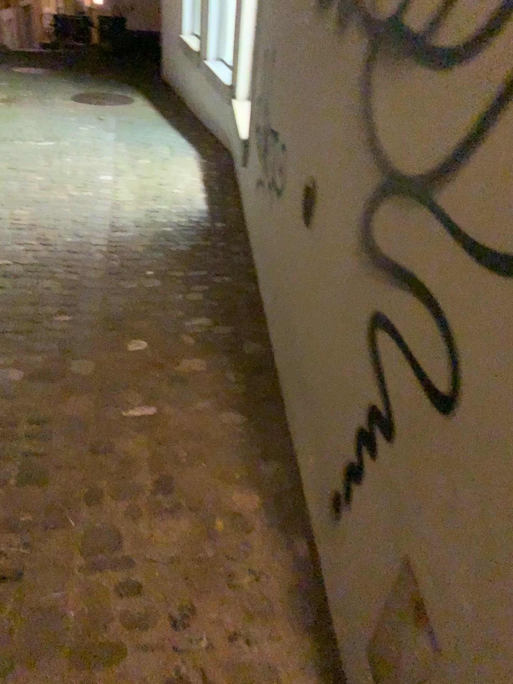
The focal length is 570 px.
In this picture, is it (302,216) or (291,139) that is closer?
(302,216)

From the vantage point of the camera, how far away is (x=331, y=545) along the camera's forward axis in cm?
134

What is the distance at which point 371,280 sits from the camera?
106 centimetres

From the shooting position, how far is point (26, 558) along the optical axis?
1.34 meters

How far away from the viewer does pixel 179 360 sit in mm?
2104

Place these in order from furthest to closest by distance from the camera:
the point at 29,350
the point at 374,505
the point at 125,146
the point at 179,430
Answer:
the point at 125,146, the point at 29,350, the point at 179,430, the point at 374,505

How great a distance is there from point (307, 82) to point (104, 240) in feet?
5.20

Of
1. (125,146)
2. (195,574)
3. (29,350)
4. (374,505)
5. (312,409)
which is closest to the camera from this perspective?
(374,505)

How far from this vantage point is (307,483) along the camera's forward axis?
1596 mm

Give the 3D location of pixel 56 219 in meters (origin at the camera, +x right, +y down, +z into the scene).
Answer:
(-1.14, -0.66, 3.26)

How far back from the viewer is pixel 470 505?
0.67 meters

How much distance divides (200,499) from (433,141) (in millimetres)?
1092

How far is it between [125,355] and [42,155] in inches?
114

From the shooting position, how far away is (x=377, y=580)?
3.18ft

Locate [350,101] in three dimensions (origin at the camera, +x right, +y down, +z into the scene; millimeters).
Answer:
(211, -521, 1274)

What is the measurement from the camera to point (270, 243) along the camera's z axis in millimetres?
2586

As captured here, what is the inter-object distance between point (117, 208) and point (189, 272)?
3.30 feet

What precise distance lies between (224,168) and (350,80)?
3.18m

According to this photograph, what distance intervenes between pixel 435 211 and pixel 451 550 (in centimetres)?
45

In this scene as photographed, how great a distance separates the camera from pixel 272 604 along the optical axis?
1.28 meters

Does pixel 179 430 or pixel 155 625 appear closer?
pixel 155 625

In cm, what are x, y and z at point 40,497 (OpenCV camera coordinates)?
(-57, 43, 151)

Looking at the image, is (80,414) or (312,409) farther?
(80,414)
